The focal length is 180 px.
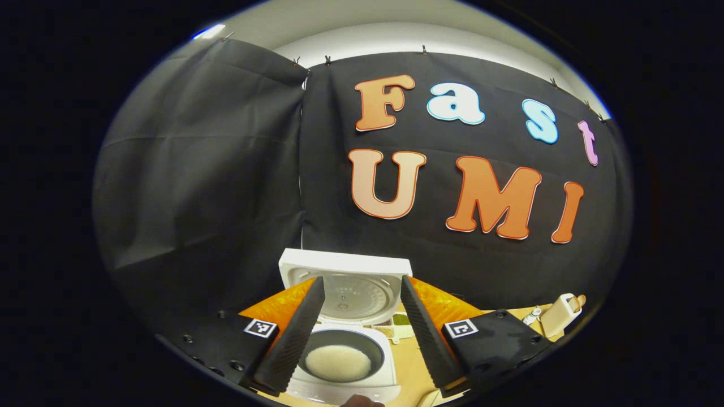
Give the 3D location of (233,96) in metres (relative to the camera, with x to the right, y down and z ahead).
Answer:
(-0.509, -0.494, 0.445)

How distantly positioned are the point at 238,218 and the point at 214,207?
122 mm

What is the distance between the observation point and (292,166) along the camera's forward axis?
85.9 centimetres

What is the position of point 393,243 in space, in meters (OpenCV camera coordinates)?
(0.134, 0.179, 0.732)

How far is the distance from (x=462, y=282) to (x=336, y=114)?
1.048 m

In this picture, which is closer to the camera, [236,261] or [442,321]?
[442,321]

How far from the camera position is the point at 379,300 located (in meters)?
0.309

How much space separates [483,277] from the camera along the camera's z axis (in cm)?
56.0

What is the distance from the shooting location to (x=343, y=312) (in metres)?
0.343

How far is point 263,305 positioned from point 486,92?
0.920 metres

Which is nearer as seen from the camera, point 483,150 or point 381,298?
point 381,298

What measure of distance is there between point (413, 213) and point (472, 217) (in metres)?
0.232

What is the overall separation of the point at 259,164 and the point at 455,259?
906mm

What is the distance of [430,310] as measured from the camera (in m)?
0.090

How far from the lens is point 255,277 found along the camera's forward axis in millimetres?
652

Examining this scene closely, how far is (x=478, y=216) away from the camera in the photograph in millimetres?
559

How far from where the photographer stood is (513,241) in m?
0.495

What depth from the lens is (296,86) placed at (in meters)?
0.793

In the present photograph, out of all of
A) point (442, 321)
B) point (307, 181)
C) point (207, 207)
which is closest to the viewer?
point (442, 321)

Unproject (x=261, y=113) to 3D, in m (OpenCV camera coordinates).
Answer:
(-0.445, -0.468, 0.611)

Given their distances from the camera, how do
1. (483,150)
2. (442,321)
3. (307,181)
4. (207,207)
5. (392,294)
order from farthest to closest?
(307,181) → (483,150) → (207,207) → (392,294) → (442,321)

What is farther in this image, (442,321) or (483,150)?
(483,150)

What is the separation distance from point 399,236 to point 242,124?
32.42 inches
